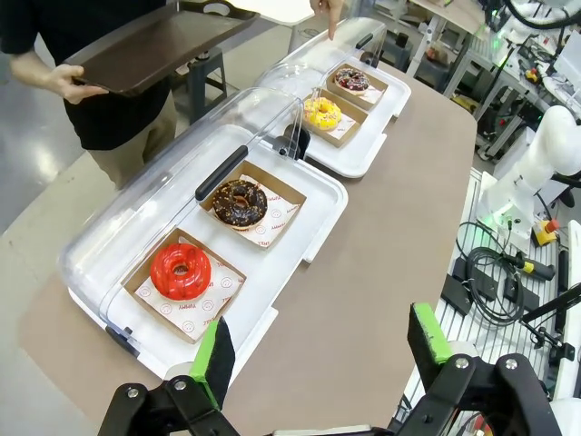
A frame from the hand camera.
Which horizontal direction in the frame leads the dark donut @ (241, 206) to the chocolate donut @ (349, 79)?
A) left
B) right
=> B
If the gripper fingers can only open to 0.07 m, is the dark donut @ (241, 206) too wide to fit between them?
A) Yes
B) No
=> A
In the picture, would the chocolate donut @ (349, 79) be moved right or left to get to the red donut @ (180, 272)?
A) right
B) left
=> B
What horizontal direction, left or right, takes the yellow donut @ (321, 113) to the red donut @ (180, 272) in this picture?
A) right
B) left
=> B
Camera-relative depth: does the red donut @ (180, 272) move closer or farther to get to the yellow donut @ (321, 113)?
A) farther
B) closer
=> A
is the yellow donut @ (321, 113) down or up from the red donut @ (180, 272) in the photo? pick one
A) up
B) down
=> A
